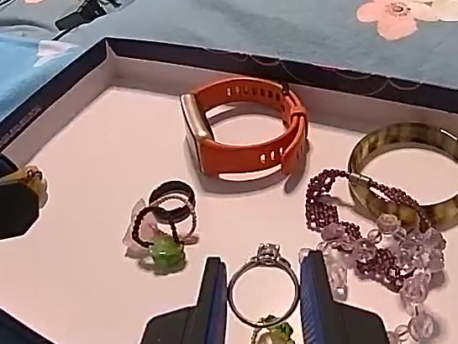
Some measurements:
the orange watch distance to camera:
24.2 centimetres.
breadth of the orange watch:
5.8 centimetres.
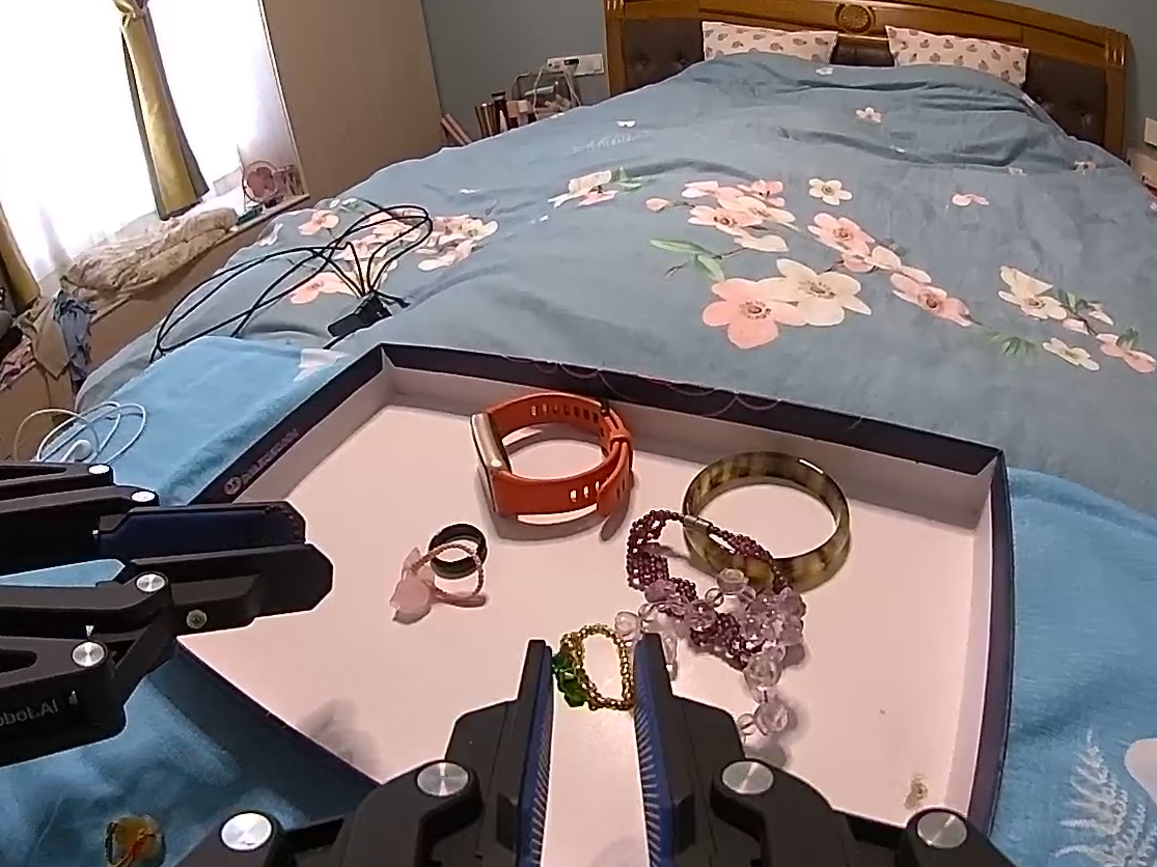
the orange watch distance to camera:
23.3 centimetres.
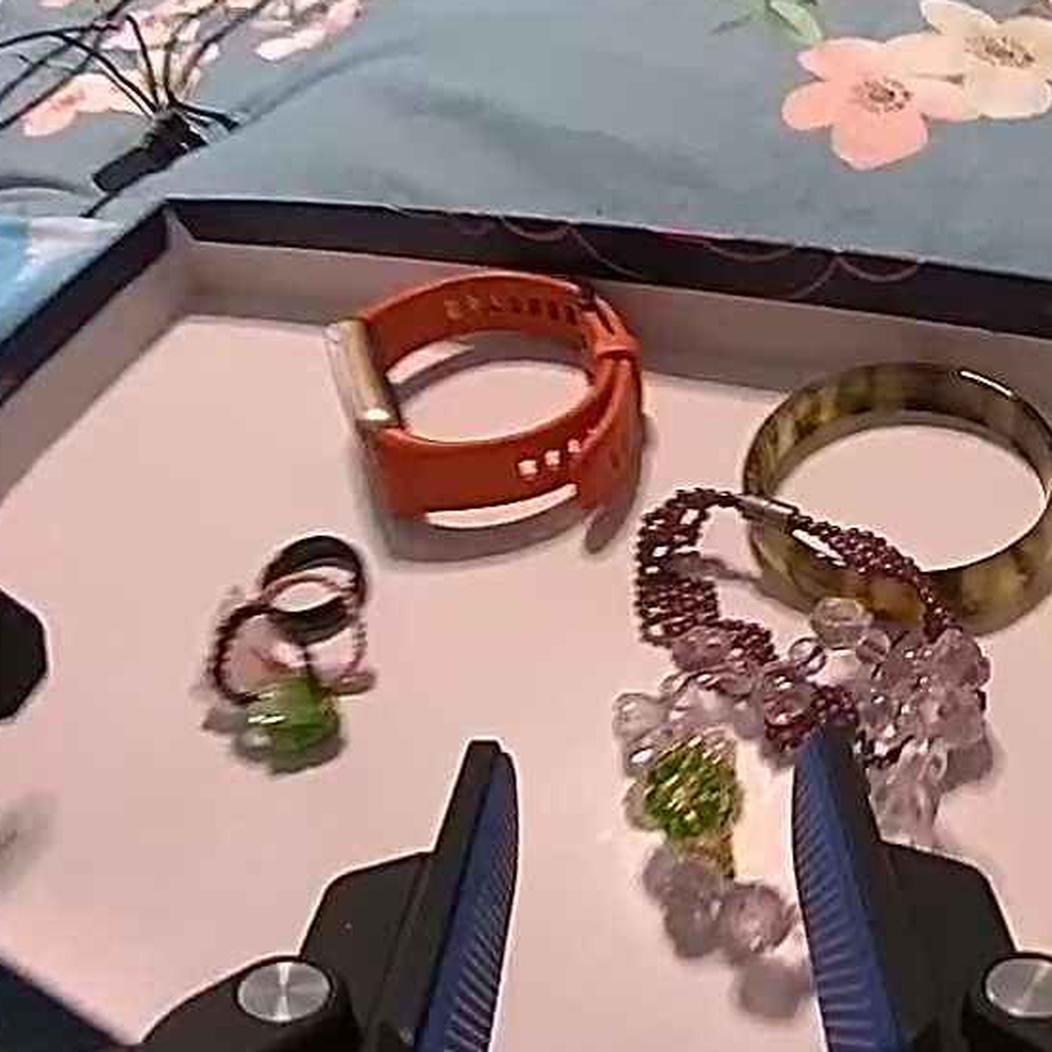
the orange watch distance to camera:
21.9 centimetres.
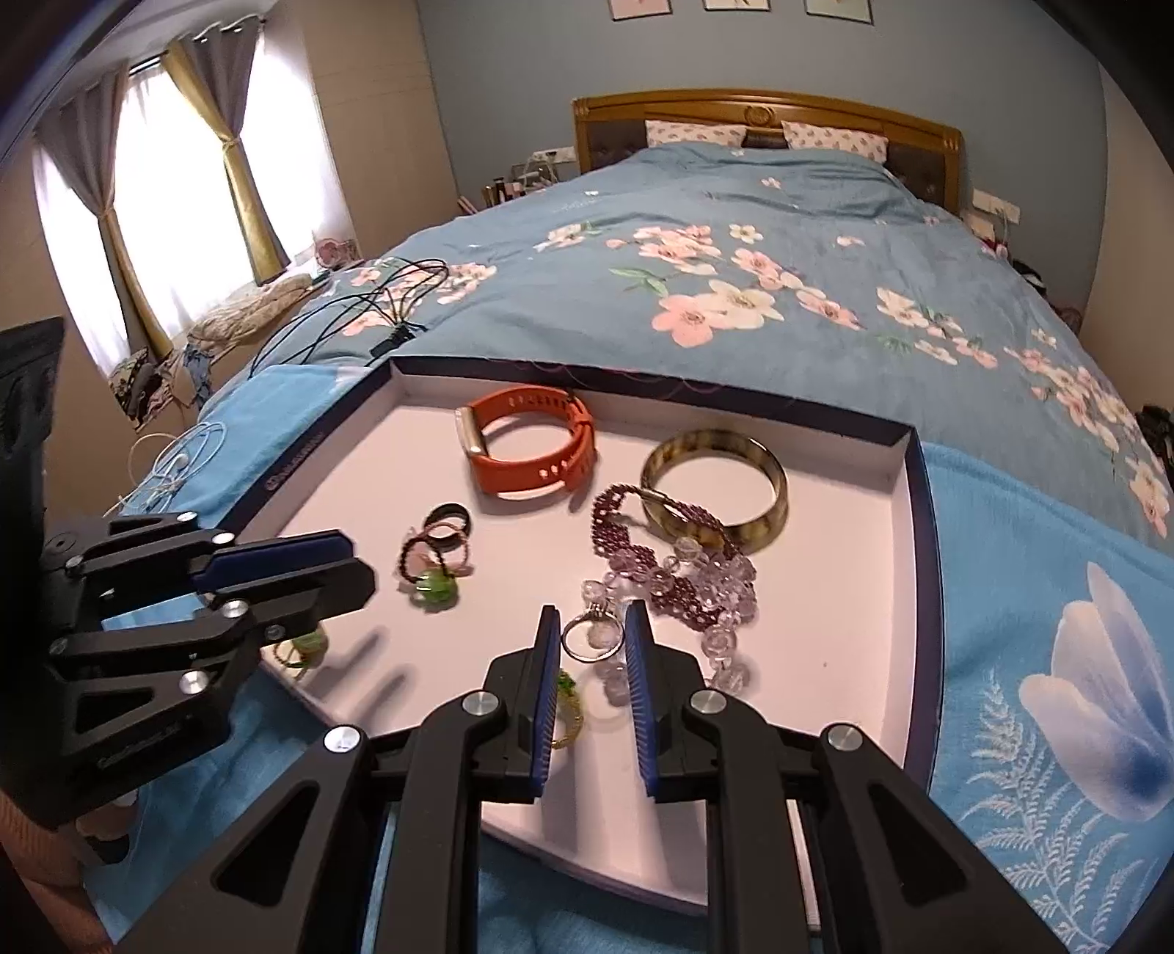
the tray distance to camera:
13.2 centimetres.
